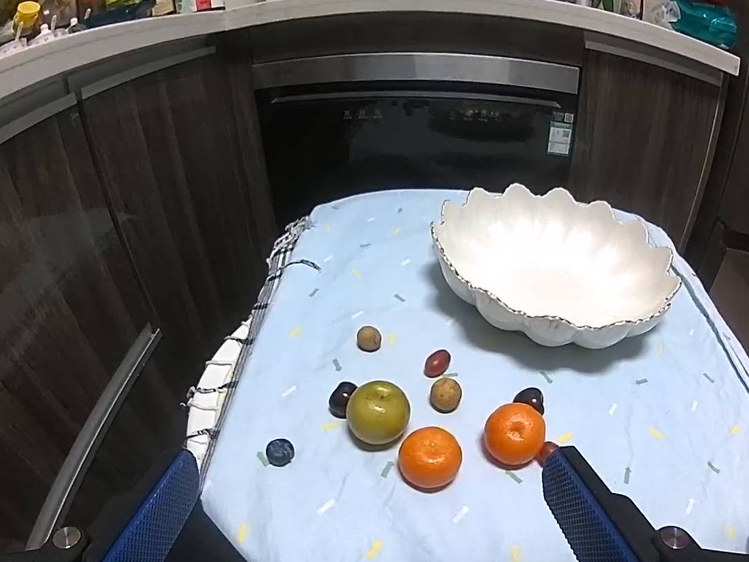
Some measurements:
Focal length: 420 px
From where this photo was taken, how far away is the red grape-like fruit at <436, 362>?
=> ~36.7 centimeters
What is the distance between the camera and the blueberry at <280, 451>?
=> ~30.5 centimeters
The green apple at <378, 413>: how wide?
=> ~4.7 centimeters
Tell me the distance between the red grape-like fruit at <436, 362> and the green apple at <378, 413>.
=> ~9.3 centimeters
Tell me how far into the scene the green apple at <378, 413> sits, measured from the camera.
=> ~29.7 centimeters
